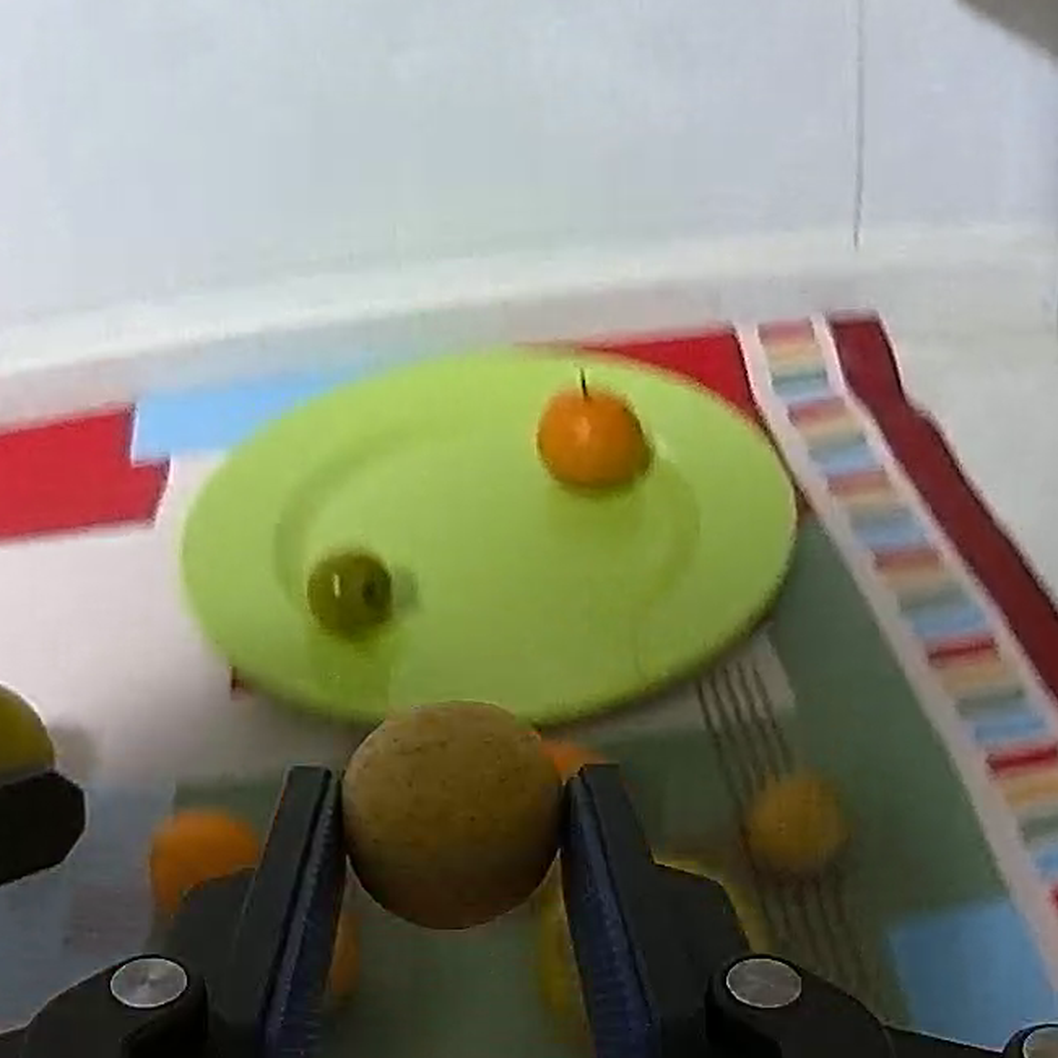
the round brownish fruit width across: 25 mm
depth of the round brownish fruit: 109 mm
